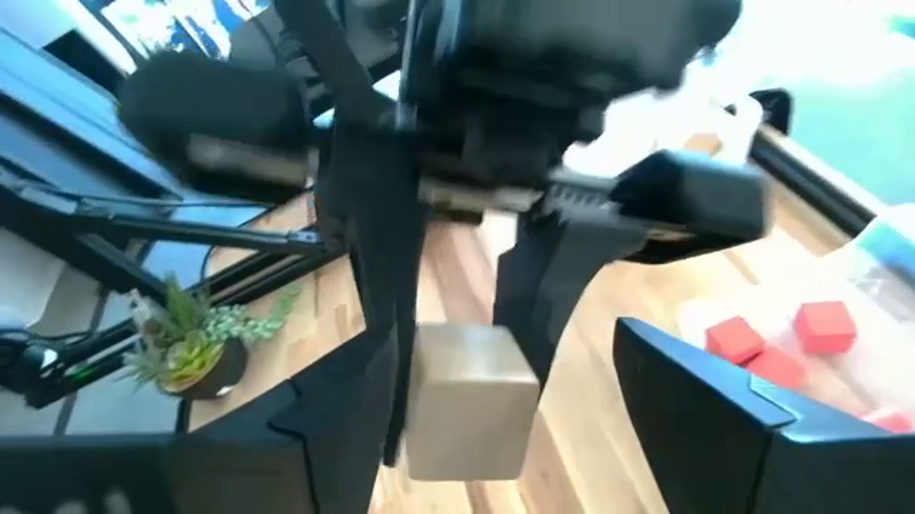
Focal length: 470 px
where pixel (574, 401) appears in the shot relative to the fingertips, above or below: below
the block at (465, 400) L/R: left
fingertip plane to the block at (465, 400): 6 mm
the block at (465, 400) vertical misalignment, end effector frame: down: 23 mm
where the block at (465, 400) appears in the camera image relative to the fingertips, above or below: below
